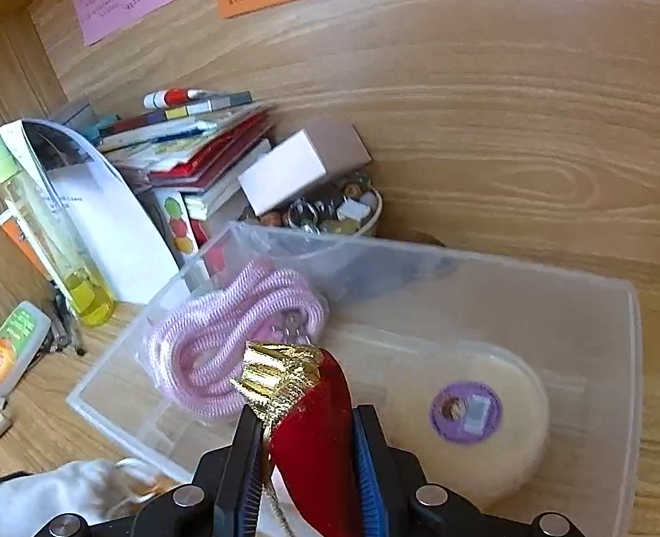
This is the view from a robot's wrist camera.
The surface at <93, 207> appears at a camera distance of 30.4 cm.
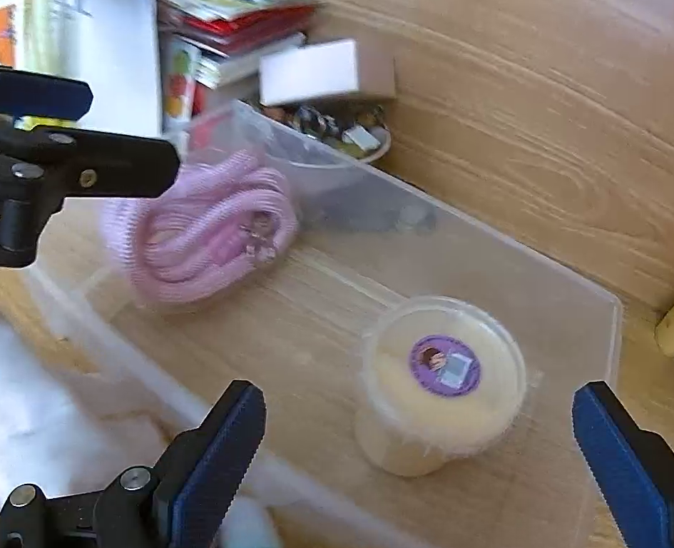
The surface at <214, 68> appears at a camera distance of 25.3 cm.
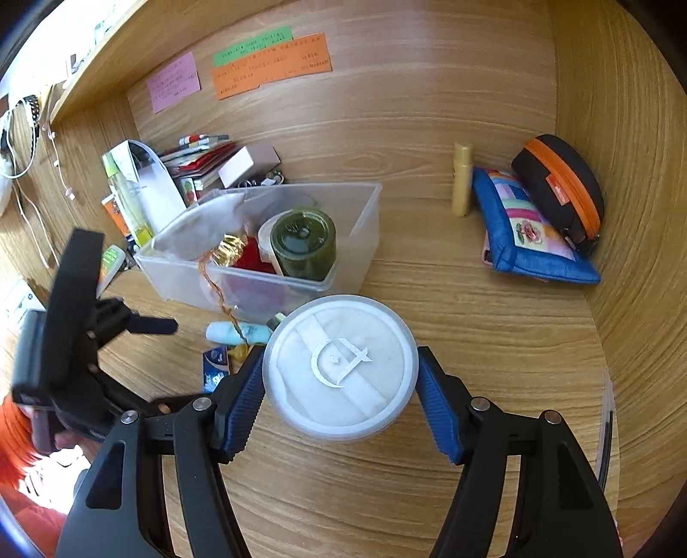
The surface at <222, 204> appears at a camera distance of 24.8 cm.
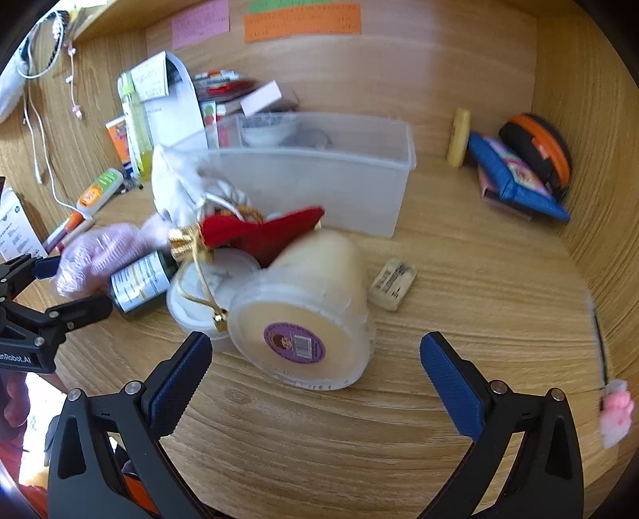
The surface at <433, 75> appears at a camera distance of 27.9 cm.
